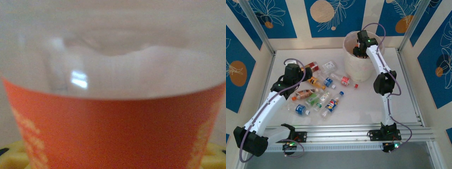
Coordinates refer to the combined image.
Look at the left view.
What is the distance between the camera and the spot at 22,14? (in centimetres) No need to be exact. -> 27 centimetres
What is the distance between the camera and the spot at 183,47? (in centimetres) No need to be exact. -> 25 centimetres
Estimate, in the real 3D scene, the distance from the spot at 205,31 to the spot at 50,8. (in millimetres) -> 301 millimetres
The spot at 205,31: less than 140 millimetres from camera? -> no
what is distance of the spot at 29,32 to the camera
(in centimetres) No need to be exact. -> 26 centimetres
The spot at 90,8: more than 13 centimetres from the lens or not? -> yes
